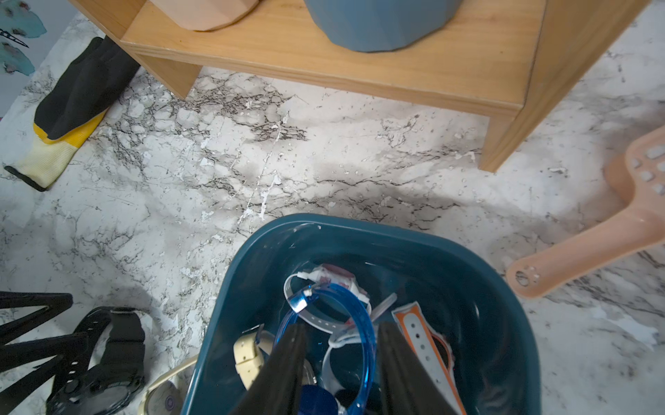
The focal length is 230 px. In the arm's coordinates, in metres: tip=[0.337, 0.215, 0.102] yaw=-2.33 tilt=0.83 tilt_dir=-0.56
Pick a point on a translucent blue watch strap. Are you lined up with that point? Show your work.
Translucent blue watch strap: pixel (354, 305)
Where the gripper would land, going straight down: (352, 324)
Error right in the picture: about 0.001 m
Error up in the picture: about 0.011 m
Picture right, in the arm's axes = (cos(yaw), sin(yaw)) = (cos(-2.33), sin(-2.33)) = (-0.688, -0.725)
Picture up, in the arm's axes = (-sin(yaw), cos(yaw)) = (0.725, -0.688)
Move = error right * picture right + error up * picture up = 0.001 * (-0.688, -0.725) + 0.011 * (0.725, -0.688) = (0.007, -0.008) m
Target = tip + move = (0.337, 0.215) + (0.007, -0.008) = (0.344, 0.207) m
Length of the move = sqrt(0.007^2 + (-0.008)^2) = 0.011 m
Lined up (within 0.02 m)? 0.011 < 0.02, so yes
